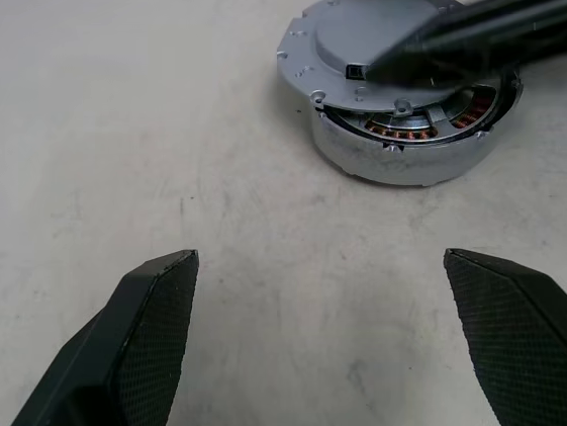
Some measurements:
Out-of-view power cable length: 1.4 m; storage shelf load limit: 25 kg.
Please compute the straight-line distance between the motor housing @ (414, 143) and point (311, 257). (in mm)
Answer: Looks like 58 mm.
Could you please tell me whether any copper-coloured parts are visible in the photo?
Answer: Yes, some copper-coloured parts are visible.
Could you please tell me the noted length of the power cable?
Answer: The power cable's noted length is 1.4 m.
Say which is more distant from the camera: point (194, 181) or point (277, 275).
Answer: My answer is point (194, 181).
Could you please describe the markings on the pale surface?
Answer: Faint grey smudges and scuffs
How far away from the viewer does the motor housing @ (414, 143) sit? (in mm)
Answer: The motor housing @ (414, 143) sits about 148 mm away.
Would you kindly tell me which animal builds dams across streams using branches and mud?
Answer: Beavers build dams across streams using branches and mud.
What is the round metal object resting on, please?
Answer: A pale, scuffed flat surface
